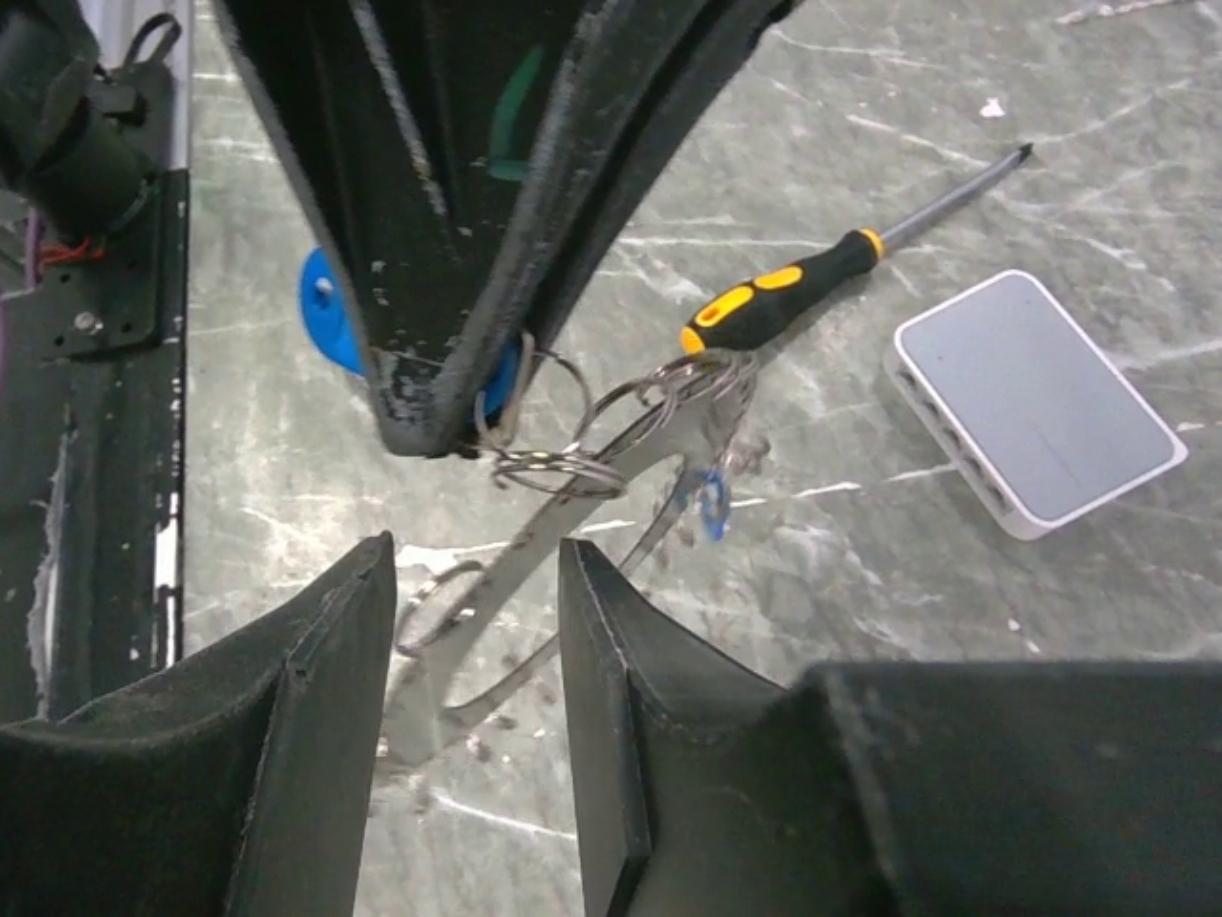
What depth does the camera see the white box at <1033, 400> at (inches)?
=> About 13.4 inches
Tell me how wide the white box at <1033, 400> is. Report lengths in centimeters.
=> About 10.3 centimeters
